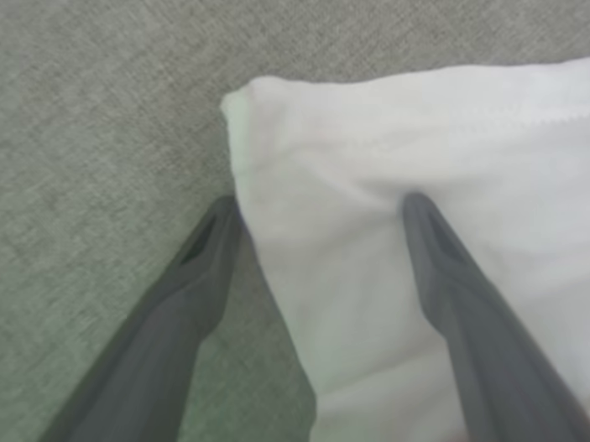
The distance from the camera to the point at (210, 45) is 4 in.
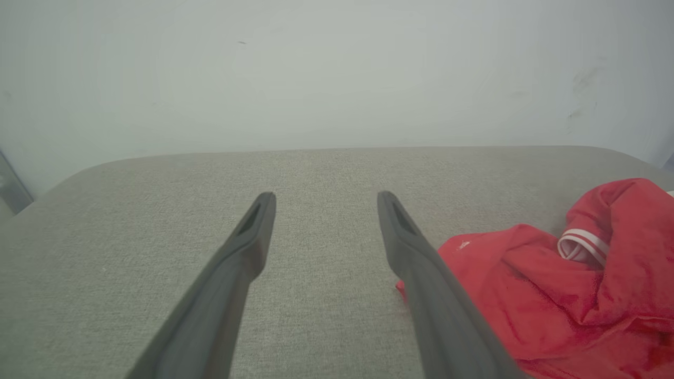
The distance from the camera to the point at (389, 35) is 21 in.
